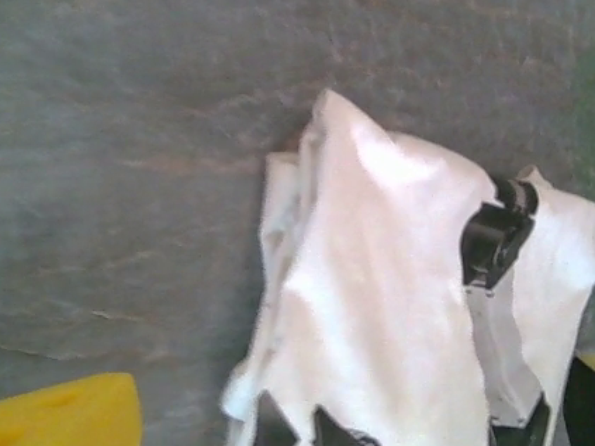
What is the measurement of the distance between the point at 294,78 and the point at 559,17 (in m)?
0.257

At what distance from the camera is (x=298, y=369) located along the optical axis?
0.958ft

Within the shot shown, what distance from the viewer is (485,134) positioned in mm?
401

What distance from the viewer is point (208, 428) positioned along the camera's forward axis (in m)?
0.313

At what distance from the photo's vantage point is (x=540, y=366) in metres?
0.363

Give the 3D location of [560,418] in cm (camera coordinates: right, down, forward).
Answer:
(20.6, 15.3, 42.8)

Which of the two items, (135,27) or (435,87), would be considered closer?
(135,27)

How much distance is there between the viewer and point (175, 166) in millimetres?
307

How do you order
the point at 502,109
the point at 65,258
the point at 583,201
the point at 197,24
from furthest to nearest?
the point at 502,109 > the point at 583,201 > the point at 197,24 > the point at 65,258

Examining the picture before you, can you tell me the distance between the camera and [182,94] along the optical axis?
0.308 m

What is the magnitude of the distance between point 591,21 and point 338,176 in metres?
0.322

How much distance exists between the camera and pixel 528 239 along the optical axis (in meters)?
0.347

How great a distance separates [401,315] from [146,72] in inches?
7.67

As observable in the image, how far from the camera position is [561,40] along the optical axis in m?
0.438

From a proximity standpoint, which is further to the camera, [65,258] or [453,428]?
[453,428]

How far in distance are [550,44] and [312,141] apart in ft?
0.844

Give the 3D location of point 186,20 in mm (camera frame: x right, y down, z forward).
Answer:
(-63, -115, 310)

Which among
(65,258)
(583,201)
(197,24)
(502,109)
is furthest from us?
(502,109)

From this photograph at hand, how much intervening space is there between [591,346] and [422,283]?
223 mm

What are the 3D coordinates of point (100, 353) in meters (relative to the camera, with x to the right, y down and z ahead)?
(-0.099, 0.065, 0.293)

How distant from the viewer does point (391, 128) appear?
0.366m
